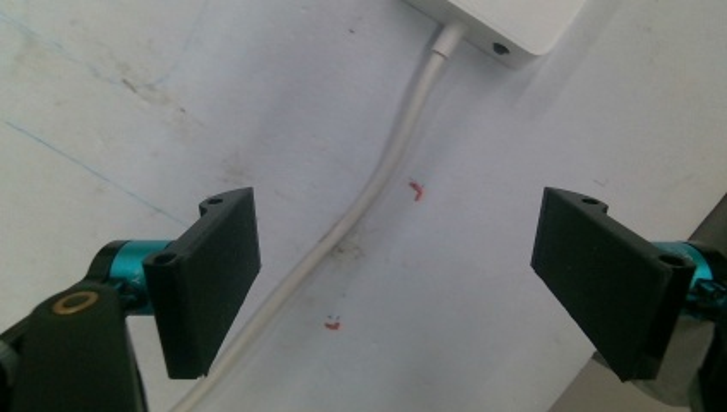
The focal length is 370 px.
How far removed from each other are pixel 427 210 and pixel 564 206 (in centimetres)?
11.7

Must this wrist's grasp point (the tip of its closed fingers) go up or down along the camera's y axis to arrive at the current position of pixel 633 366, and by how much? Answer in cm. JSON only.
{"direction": "down", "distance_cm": 2.4}

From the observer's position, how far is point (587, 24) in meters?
0.193

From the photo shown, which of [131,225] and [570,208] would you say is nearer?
[570,208]

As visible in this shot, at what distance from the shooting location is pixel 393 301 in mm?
222

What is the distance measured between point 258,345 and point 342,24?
19.4cm

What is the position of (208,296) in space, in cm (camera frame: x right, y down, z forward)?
(-3.3, 1.9, 7.8)

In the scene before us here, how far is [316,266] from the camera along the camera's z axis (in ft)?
0.722

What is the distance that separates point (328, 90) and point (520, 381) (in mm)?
208

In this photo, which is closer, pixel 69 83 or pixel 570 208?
pixel 570 208

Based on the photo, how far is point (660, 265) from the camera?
0.218ft

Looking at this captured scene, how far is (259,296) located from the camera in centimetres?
22.5

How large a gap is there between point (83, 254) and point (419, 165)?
21.0 cm

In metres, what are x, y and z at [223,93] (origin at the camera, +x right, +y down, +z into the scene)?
(-0.078, -0.063, 0.207)

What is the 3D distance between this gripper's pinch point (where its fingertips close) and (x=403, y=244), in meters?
0.104

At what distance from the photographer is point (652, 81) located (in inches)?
7.70

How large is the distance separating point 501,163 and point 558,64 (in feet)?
0.194

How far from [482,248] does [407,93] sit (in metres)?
0.097

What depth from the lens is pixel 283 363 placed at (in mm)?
232

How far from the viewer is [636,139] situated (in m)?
0.201

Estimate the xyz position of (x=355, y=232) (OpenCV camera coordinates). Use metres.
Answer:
(-0.005, 0.015, 0.216)

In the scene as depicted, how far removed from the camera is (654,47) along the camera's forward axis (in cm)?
19.3

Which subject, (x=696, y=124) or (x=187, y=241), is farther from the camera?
(x=696, y=124)

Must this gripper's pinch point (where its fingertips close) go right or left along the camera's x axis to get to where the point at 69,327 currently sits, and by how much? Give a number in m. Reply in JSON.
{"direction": "left", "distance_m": 0.055}

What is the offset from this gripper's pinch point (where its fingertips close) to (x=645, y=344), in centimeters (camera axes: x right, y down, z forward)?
(4.4, 1.9, -4.4)
